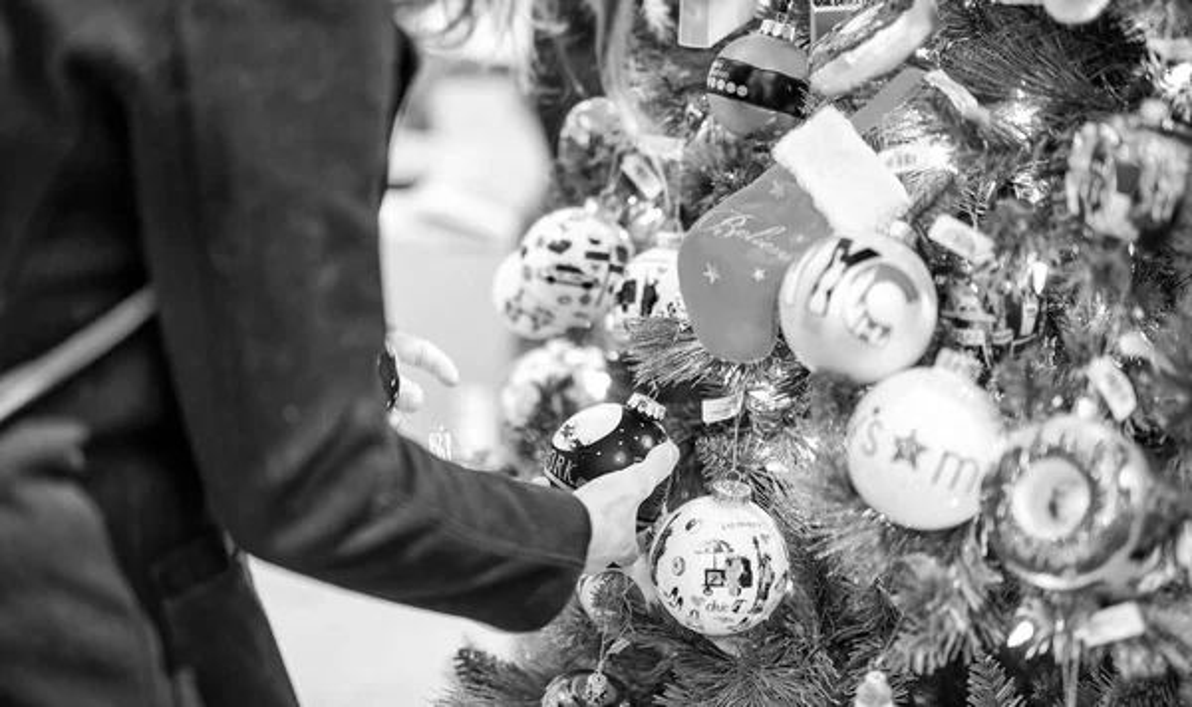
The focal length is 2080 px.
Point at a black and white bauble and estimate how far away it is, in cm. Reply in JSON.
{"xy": [606, 445], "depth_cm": 128.3}
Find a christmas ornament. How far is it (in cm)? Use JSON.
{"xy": [779, 233], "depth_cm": 116.6}
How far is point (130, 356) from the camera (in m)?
0.974
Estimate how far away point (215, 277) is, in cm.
92.9
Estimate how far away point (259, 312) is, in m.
0.932
